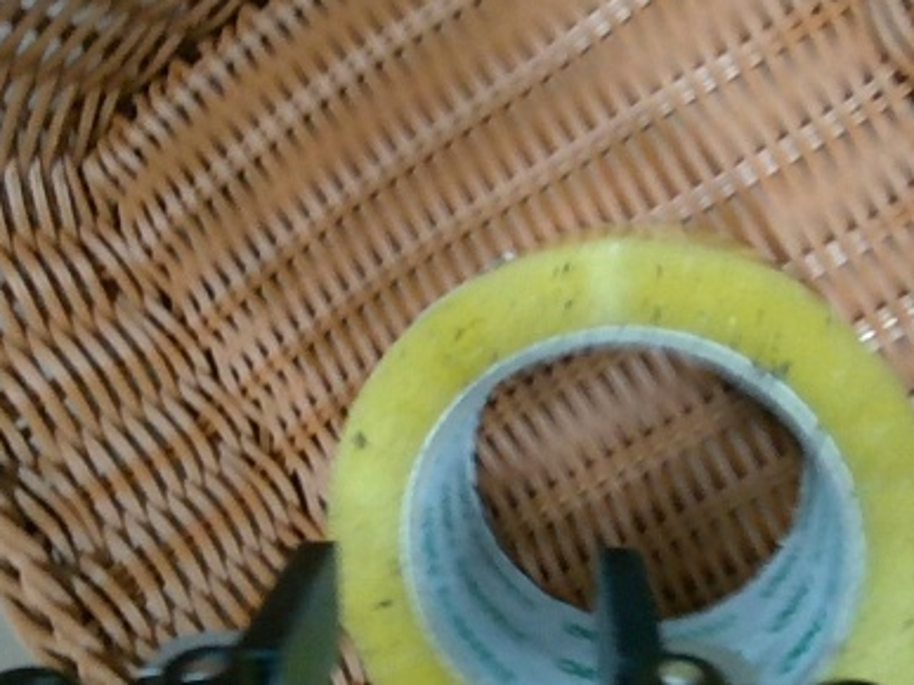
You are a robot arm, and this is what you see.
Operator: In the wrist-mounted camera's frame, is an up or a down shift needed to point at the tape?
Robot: Down.
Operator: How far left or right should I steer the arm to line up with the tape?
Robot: Right: 0.1 cm.
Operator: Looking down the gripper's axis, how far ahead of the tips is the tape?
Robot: 1.5 cm.
